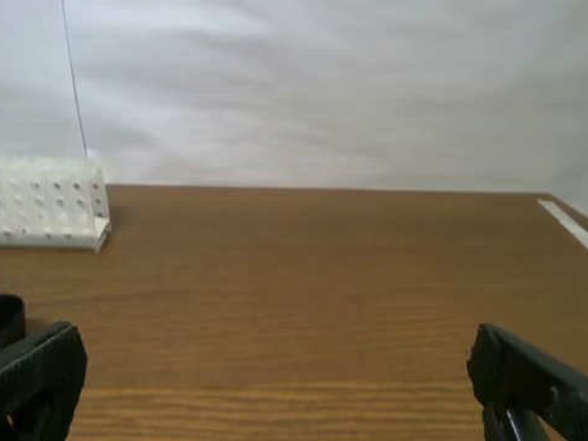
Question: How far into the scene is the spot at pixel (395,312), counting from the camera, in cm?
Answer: 41.5cm.

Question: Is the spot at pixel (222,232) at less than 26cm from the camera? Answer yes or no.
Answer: no

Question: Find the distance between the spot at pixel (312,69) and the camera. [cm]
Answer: 58.2cm or so.

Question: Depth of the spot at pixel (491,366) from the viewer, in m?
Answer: About 0.091m.

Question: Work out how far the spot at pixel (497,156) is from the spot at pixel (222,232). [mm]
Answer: Just about 486mm.

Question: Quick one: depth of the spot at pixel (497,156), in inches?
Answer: Somewhere near 27.3in.

